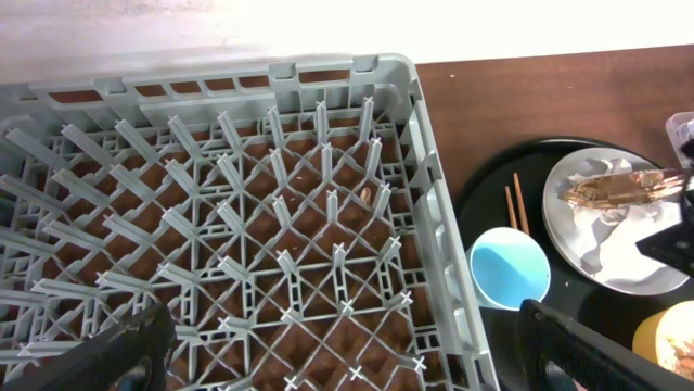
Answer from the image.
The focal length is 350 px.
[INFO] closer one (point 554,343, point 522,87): Point 554,343
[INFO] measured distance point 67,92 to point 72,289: 0.218 metres
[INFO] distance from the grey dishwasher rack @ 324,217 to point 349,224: 0.031 metres
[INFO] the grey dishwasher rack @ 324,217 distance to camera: 0.420 metres
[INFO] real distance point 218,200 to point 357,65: 0.230 metres
